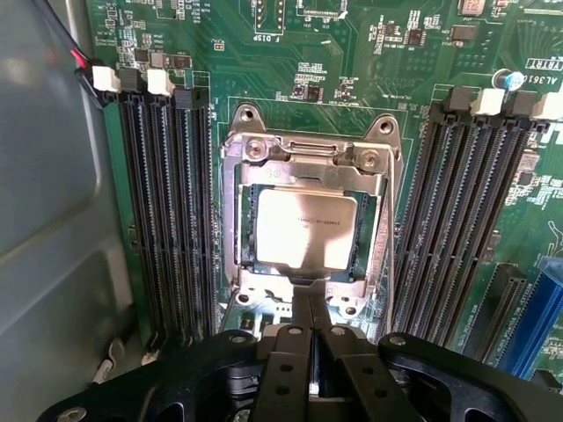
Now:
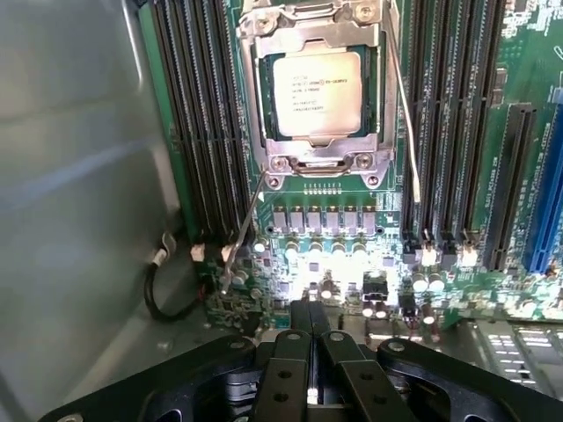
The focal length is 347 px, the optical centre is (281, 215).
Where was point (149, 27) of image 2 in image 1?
[115, 125]
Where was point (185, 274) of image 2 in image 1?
hidden
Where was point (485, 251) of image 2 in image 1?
hidden
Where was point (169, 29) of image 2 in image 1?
[139, 131]
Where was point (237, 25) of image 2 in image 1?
[223, 143]
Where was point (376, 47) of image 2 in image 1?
[376, 197]
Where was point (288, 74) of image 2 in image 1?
[275, 205]
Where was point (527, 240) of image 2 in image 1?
hidden
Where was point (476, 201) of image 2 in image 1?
[450, 340]
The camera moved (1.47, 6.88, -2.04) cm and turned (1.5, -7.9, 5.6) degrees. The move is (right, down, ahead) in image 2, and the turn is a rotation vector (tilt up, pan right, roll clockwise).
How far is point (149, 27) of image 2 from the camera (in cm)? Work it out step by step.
Match in image 1: (115, 125)
Lens distortion: small
With the camera's turn undone = (115, 125) rotated by (-1.5, 7.9, -5.6) degrees = (164, 153)
Shift in y = 153 - 27 = 126 px
Pixels from centre = 153 - 215 = -62 px
Depth = (focal length × move down - pixels from centre × move ahead) / shift = (347 × 6.88 - (-62) × (-2.04)) / 126 = (2387.36 - 126.48) / 126 = 2260.88 / 126 = 17.9 cm
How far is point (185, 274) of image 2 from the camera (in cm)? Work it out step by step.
Match in image 1: hidden, so can't triangulate
Depth ≈ 23.3 cm
